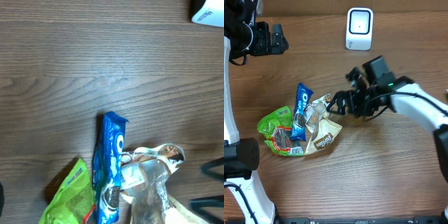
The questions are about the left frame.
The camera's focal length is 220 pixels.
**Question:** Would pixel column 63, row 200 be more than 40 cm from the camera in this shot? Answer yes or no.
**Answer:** No.

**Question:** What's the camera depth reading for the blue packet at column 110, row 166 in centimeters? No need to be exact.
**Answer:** 33 cm.

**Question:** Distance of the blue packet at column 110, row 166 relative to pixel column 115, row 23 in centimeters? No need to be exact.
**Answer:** 24 cm.

